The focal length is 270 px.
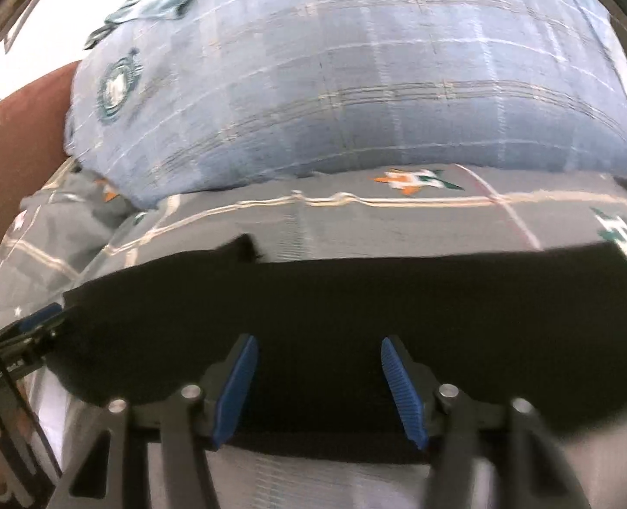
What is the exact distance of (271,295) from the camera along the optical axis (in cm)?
16.3

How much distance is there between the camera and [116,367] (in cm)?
13.5

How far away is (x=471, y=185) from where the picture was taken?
250mm

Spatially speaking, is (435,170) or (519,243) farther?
(435,170)

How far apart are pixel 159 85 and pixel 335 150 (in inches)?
13.08

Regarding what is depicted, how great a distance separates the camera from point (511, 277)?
13.6 centimetres

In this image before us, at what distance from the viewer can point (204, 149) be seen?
374 mm

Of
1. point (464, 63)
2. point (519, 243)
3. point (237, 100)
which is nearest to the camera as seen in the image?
point (519, 243)

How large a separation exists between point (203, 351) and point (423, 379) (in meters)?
0.121

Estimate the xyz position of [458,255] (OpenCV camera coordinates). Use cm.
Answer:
(10.2, 0.0, 17.0)

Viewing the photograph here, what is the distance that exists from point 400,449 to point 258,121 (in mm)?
394

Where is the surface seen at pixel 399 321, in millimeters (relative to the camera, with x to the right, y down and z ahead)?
(46, 35, 134)

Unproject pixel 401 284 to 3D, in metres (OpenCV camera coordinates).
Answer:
(0.052, 0.018, 0.151)

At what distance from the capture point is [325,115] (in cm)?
32.8

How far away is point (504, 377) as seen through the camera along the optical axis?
96mm

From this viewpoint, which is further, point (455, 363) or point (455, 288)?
point (455, 288)

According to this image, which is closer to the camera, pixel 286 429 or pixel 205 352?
pixel 286 429

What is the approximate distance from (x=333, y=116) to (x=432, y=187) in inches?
6.50

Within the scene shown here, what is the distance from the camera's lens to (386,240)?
0.204m

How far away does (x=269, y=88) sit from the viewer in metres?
0.319

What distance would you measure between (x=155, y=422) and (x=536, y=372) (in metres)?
0.168

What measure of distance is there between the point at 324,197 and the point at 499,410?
249mm

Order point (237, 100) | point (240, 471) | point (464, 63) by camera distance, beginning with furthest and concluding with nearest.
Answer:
1. point (237, 100)
2. point (464, 63)
3. point (240, 471)
